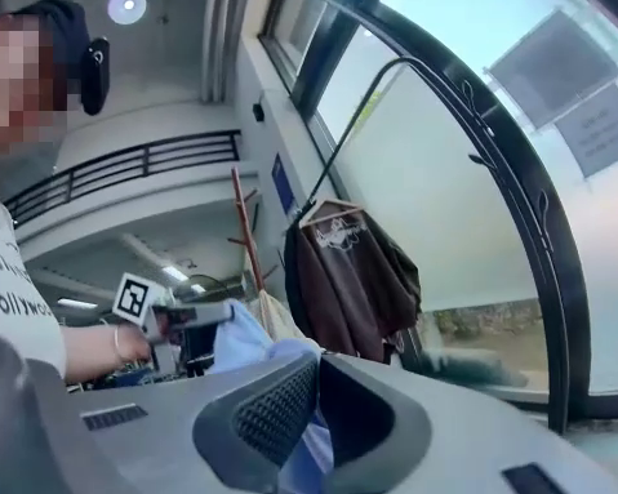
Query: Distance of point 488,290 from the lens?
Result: 66.7 centimetres.
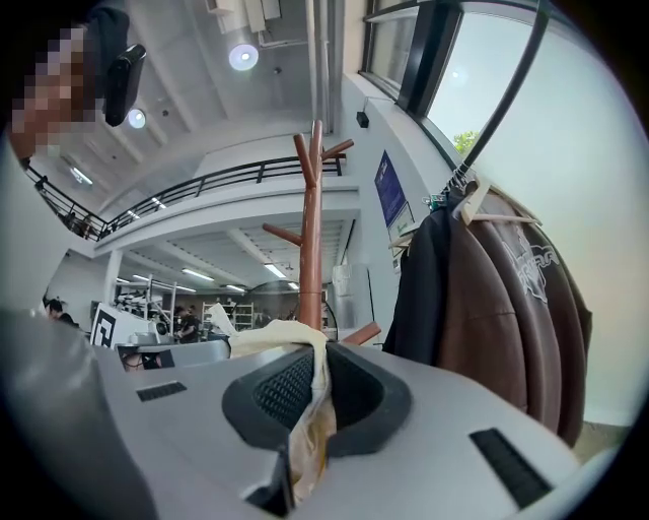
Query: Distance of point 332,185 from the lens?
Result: 176.0 centimetres.
